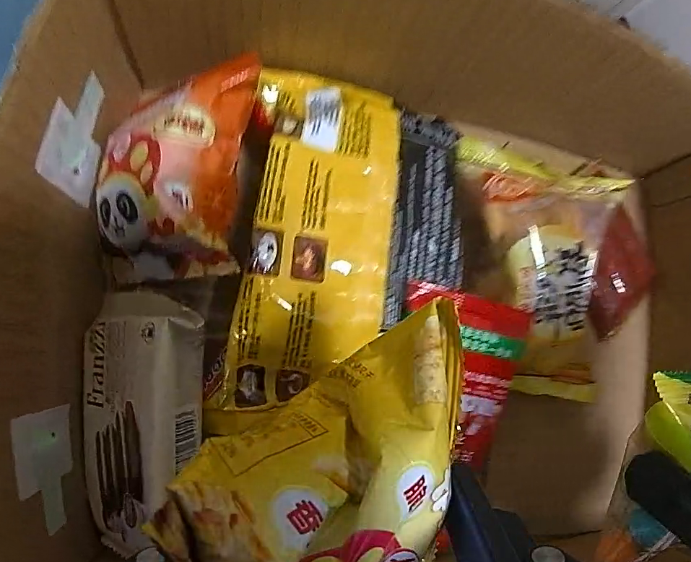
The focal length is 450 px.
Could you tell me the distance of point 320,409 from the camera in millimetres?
91

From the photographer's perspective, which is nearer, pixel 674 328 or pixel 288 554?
pixel 288 554

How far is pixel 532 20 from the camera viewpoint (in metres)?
0.145

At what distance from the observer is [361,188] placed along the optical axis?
6.98 inches

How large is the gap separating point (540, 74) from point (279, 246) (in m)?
0.143

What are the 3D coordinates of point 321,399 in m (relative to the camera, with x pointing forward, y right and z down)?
(0.094, -0.005, 0.026)

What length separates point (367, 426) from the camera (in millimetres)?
86

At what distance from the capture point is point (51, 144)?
134 mm

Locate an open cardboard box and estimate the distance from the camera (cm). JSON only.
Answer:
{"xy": [5, 270], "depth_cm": 11.4}

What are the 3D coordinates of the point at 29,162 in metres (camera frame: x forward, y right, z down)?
(0.122, -0.108, -0.046)

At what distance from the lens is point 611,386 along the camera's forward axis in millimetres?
228

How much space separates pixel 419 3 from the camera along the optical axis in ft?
0.482

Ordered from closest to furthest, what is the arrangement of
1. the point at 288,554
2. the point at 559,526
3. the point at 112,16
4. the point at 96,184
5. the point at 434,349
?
the point at 288,554 < the point at 434,349 < the point at 112,16 < the point at 96,184 < the point at 559,526

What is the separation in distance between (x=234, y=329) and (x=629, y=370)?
23.4cm

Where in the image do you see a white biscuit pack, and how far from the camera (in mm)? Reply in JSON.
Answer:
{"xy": [142, 414], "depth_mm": 141}

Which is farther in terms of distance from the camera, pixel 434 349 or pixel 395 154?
pixel 395 154

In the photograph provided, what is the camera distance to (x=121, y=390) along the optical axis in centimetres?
15.0

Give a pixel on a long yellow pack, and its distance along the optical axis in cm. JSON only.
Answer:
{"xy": [315, 219], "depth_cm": 17.0}

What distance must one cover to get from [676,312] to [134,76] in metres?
0.332

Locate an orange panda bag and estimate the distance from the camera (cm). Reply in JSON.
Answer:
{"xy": [171, 176], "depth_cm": 14.7}

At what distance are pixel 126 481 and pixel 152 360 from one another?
0.168ft

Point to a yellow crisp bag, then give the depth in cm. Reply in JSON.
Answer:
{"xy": [337, 494], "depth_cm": 7.8}
